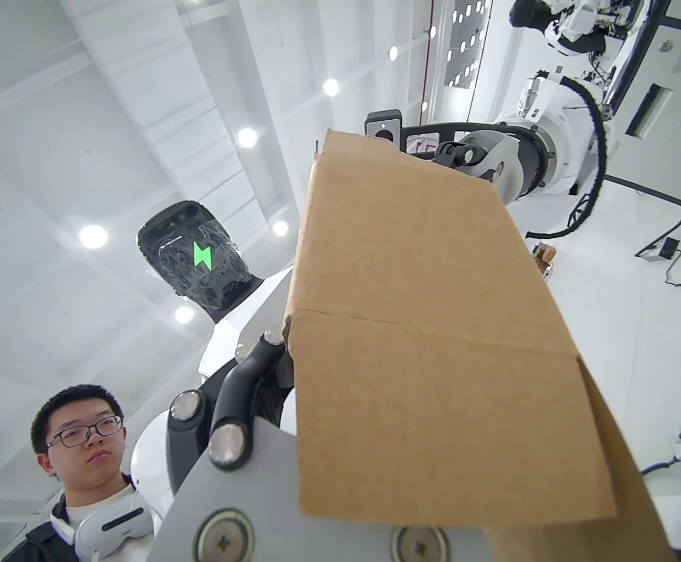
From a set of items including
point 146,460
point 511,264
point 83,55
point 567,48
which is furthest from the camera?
point 83,55

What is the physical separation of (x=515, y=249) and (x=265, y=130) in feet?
14.15

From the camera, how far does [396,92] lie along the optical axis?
516.9cm

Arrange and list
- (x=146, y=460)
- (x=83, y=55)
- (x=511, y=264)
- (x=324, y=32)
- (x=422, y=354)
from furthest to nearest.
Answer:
(x=324, y=32) → (x=83, y=55) → (x=146, y=460) → (x=511, y=264) → (x=422, y=354)

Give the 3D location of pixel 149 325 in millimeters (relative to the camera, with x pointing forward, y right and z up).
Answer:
(3750, -2679, -739)

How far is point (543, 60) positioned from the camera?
4.36m

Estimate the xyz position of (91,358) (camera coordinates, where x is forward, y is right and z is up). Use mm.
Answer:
(3346, -3235, -1119)

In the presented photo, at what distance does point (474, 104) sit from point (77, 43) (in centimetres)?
687.1

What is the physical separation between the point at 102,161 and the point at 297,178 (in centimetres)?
252.0

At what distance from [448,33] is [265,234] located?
6057 millimetres

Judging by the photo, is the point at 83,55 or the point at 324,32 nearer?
the point at 83,55

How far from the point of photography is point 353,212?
9.3 centimetres

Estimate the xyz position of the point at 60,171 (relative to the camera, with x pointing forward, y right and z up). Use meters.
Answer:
(2.522, -2.846, 1.115)

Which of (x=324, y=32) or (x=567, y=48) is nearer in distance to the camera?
(x=567, y=48)

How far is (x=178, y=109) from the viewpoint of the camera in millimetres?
2941

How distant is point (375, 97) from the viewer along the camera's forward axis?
4.85m

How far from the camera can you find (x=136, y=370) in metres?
3.80

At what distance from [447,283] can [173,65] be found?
3.98 m

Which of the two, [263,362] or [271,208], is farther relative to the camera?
[271,208]

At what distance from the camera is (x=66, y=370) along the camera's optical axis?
3181 millimetres

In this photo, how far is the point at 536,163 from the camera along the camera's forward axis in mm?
195

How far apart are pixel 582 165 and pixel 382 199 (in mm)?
263

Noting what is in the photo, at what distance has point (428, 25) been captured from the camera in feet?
16.33
